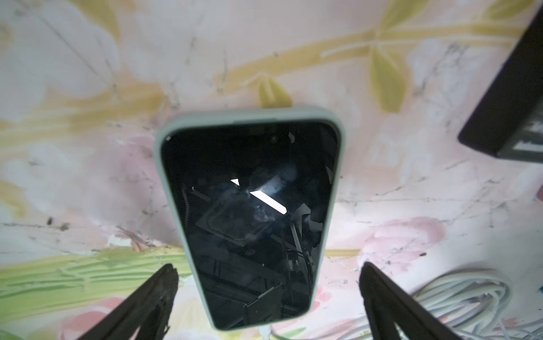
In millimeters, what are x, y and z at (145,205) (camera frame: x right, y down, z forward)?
(-58, 18, 90)

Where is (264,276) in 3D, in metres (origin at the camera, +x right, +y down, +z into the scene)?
(-0.002, 0.065, 0.118)

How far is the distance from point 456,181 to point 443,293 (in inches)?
6.20

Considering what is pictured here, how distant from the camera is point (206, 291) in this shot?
117 mm

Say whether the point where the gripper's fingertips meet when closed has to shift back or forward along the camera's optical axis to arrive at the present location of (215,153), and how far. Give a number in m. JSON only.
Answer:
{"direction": "back", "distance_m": 0.018}

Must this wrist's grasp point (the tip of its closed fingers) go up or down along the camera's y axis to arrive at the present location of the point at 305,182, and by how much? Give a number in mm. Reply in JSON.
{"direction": "up", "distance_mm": 43}

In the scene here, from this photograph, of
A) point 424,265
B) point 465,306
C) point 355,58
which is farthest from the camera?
point 465,306

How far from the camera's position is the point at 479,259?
177 millimetres

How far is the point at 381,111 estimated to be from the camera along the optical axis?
0.087 metres

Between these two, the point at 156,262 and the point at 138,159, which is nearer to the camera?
the point at 138,159

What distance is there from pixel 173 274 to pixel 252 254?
4.0 cm

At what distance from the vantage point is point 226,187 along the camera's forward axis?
0.085 m

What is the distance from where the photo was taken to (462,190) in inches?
4.83

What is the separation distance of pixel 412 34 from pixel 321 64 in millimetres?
37

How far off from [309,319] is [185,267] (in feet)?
0.439

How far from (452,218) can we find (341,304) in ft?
0.372

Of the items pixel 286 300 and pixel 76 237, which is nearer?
pixel 76 237

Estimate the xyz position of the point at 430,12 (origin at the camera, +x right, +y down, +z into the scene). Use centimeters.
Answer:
(6.0, -5.3, 7.0)

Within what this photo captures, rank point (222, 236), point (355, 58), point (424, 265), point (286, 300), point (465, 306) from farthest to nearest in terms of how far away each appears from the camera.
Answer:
point (465, 306), point (424, 265), point (286, 300), point (222, 236), point (355, 58)

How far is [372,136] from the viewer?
92 mm

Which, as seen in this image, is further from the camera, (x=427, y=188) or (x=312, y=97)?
(x=427, y=188)

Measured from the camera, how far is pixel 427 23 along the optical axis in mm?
72

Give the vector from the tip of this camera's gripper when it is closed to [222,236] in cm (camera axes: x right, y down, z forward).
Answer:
(-2.4, -1.7, 0.2)

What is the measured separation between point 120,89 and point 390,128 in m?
0.114

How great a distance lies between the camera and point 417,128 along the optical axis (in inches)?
3.70

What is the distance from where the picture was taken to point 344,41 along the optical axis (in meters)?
0.070

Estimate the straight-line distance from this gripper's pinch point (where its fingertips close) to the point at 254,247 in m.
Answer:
0.015
